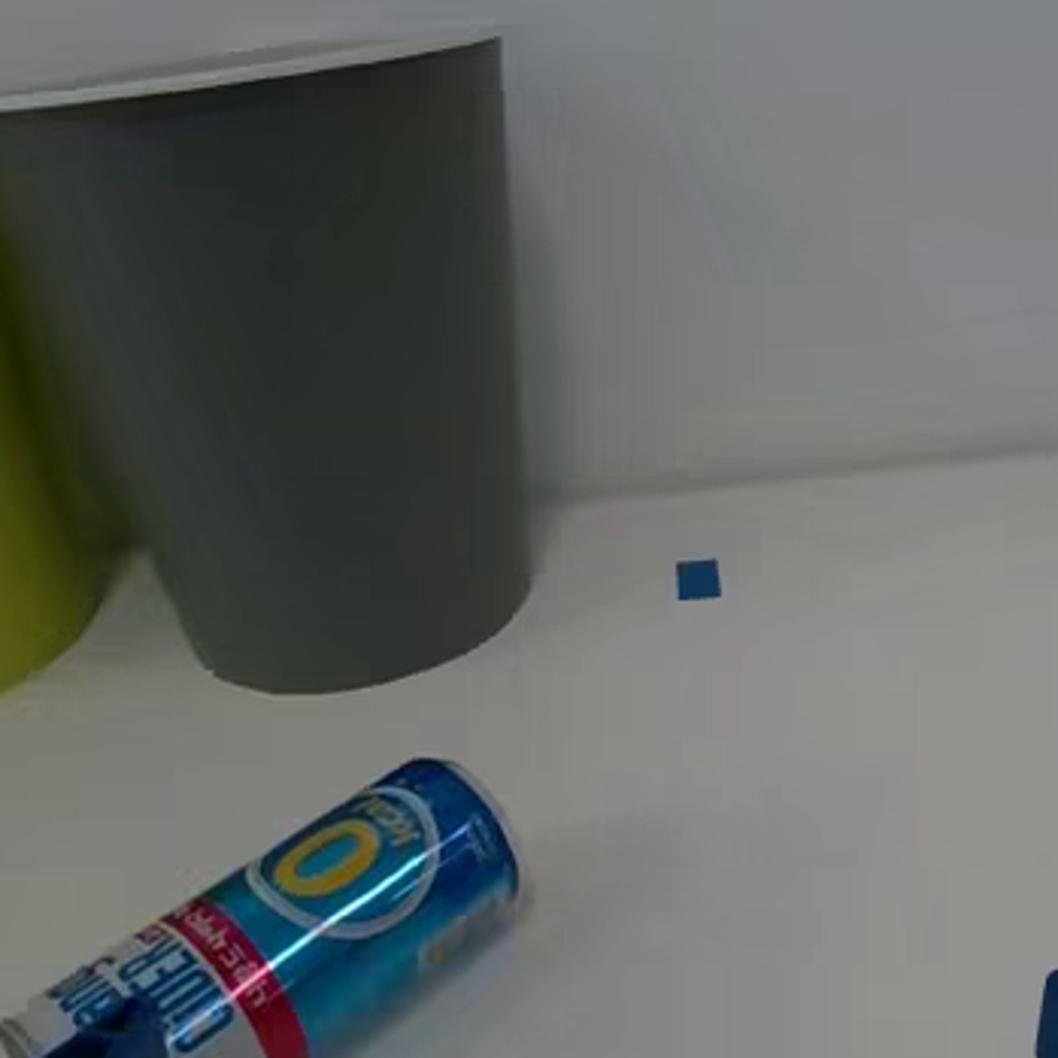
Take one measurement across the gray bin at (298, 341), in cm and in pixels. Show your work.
True span ~ 23.0 cm
Edges: (217, 64), (313, 690)
Apparent span = sqrt((313 - 217)**2 + (690 - 64)**2) = 633 px
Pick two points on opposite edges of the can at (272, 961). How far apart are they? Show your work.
True span ~ 5.3 cm
Edges: (218, 882), (333, 1049)
Apparent span = sqrt((333 - 218)**2 + (1049 - 882)**2) = 203 px
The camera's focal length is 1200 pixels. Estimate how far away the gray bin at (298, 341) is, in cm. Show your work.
Distance = focal length * true span / apparent span = 1200 * 23.0 / 633 = 43.6 cm
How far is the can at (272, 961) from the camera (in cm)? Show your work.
Distance = focal length * true span / apparent span = 1200 * 5.3 / 203 = 31.3 cm
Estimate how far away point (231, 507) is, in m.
0.440
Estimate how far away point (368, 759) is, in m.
0.445
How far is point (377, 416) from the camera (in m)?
0.432
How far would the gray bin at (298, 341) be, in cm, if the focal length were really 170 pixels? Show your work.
Distance = focal length * true span / apparent span = 170 * 23.0 / 633 = 6.2 cm
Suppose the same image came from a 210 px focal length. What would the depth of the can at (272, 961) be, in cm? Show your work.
Distance = focal length * true span / apparent span = 210 * 5.3 / 203 = 5.5 cm
